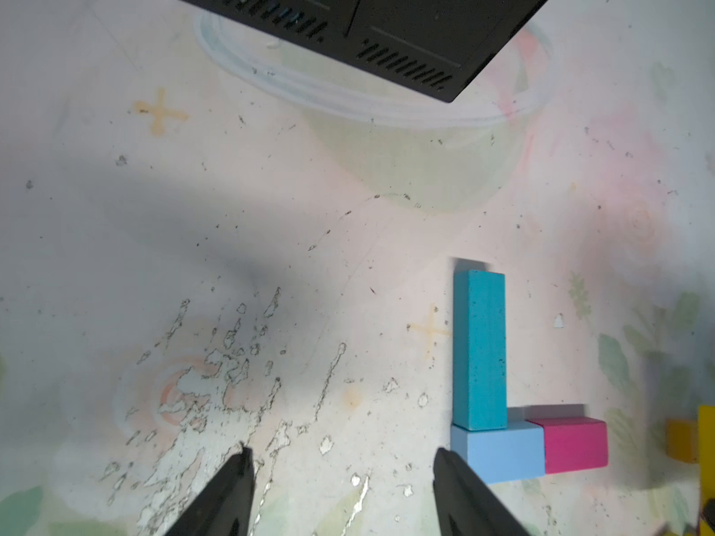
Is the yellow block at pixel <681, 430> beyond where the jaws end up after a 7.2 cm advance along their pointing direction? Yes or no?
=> Yes.
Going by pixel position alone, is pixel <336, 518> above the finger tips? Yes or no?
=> No.
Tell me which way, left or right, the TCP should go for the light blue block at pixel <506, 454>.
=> From what I can see, right.
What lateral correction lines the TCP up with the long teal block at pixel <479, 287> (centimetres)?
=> Best guess: 8.1 cm to the right.
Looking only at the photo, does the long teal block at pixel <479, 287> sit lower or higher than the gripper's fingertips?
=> In the photo, the long teal block at pixel <479, 287> appears higher than the gripper's fingertips.
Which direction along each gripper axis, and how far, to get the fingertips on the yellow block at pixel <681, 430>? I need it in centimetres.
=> The hand-frame displacement from the fingertips to the yellow block at pixel <681, 430> is 27.0 cm to the right, 12.1 cm down and 10.1 cm forward.
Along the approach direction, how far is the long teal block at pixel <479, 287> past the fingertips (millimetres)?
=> 99 mm in the pointing direction.
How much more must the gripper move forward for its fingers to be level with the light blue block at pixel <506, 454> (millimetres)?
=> I'd say 51 mm.
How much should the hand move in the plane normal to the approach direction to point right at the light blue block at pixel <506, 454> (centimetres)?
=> It's 9.4 cm to the right and 7.7 cm down in the gripper's frame.
